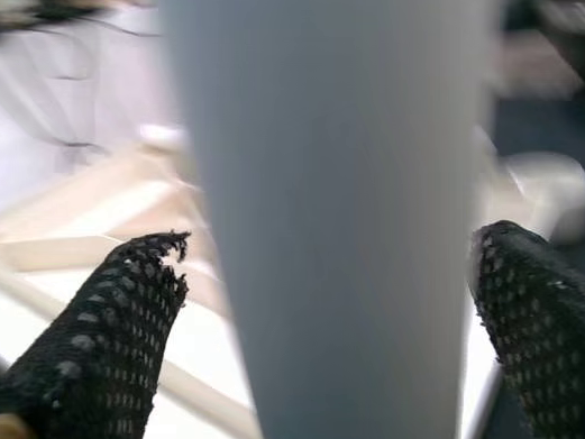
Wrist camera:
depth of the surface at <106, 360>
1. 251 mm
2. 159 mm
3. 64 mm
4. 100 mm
3.
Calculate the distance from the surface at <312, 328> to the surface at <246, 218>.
19 mm
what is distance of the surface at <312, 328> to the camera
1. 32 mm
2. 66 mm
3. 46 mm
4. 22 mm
2.
